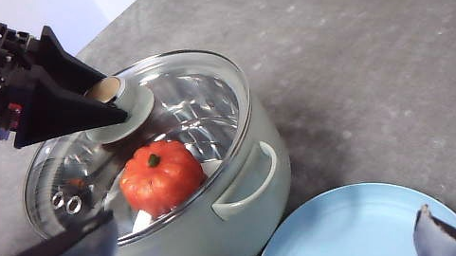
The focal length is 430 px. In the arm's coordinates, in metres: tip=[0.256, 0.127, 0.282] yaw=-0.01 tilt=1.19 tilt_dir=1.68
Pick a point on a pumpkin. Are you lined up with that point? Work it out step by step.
Pumpkin: pixel (161, 176)
Going straight down, the gripper lands: below the picture
Gap right in the picture ≈ -0.154 m
Gap up in the picture ≈ 0.193 m
Picture right, in the arm's axes = (cos(yaw), sin(yaw)) = (cos(-0.01), sin(-0.01)) = (1.000, -0.010)
Picture up, in the arm's axes = (-sin(yaw), cos(yaw)) = (0.010, 1.000)
Move = gap right × picture right + gap up × picture up = -0.154 × (1.000, -0.010) + 0.193 × (0.010, 1.000) = (-0.152, 0.195) m
New position = tip + move = (0.256, 0.127) + (-0.152, 0.195) = (0.104, 0.322) m
Distance to move = √((-0.152)² + 0.195²) = 0.247 m
Lined up (within 0.02 m)? 0.247 ≥ 0.02, so no
